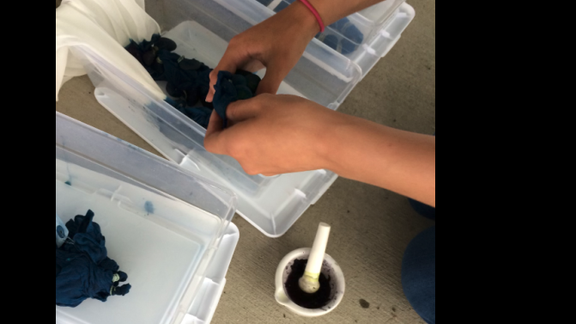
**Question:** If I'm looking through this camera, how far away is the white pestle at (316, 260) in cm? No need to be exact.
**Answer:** ~77 centimeters

